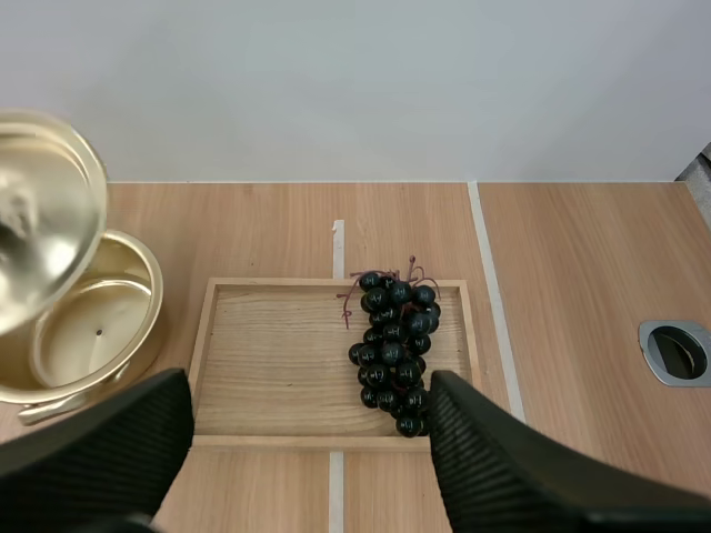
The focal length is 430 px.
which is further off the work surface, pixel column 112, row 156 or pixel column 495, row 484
pixel column 495, row 484
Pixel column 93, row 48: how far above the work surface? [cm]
17.6
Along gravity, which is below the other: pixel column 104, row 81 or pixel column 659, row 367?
pixel column 659, row 367
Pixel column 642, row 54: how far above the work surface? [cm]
17.0
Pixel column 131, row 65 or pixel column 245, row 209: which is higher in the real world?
pixel column 131, row 65
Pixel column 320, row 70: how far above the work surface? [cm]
15.3
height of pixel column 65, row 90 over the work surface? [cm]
13.3
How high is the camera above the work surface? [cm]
40.2
